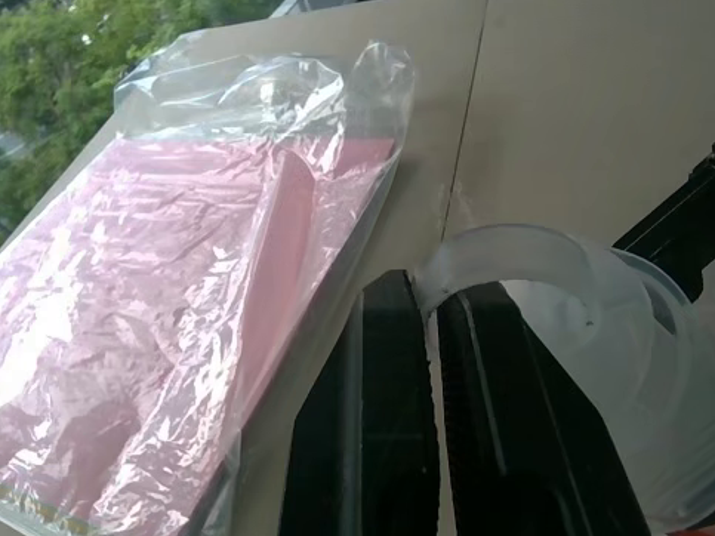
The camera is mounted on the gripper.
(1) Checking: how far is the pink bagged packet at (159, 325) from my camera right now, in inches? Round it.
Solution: 13
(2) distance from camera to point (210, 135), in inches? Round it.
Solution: 17
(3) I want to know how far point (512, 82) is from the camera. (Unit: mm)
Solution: 417
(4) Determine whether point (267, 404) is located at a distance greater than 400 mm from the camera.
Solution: No
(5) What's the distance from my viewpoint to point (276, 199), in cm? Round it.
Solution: 36
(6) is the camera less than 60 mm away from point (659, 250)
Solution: No
